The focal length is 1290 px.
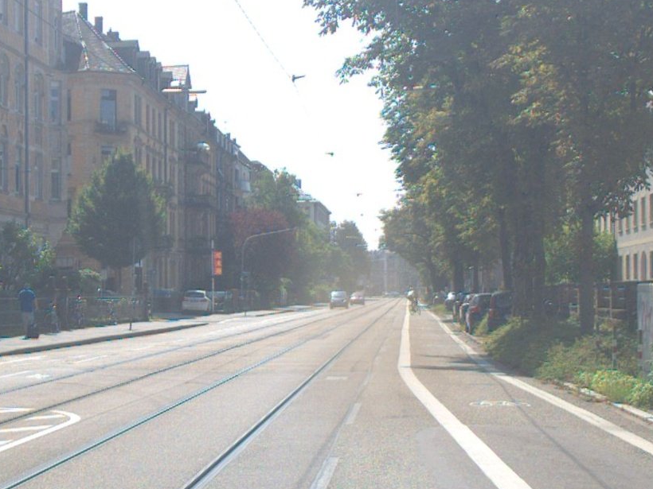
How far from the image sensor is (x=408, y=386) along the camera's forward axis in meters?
20.1

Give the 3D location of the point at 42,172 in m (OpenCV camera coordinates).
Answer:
(-14.67, -3.60, 65.60)

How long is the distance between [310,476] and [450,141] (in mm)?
35194

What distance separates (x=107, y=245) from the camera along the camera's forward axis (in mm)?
70598

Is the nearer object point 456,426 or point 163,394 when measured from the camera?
point 456,426

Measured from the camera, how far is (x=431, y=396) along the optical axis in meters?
18.5

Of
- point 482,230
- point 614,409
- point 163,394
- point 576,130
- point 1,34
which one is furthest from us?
point 1,34

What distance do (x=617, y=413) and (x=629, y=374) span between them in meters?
3.97

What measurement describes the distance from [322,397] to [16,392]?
4992mm

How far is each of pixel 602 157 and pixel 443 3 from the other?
7.88m

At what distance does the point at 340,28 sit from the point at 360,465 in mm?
22666

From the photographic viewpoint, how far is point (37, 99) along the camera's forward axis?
65509mm

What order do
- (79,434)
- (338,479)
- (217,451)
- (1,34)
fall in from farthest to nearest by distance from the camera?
(1,34) → (79,434) → (217,451) → (338,479)

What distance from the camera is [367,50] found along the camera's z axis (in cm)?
3699

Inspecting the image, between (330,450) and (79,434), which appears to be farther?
(79,434)

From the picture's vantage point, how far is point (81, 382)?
21596mm

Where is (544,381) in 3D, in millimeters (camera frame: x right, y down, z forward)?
(3604, 2176, 21658)

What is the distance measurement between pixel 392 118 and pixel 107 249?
18.6 m

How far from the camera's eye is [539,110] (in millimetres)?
25304

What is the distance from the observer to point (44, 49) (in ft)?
218

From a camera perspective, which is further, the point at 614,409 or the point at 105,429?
the point at 614,409

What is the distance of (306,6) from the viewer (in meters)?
32.8

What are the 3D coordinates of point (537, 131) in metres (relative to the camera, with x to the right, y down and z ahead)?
(4.81, -2.46, 30.02)
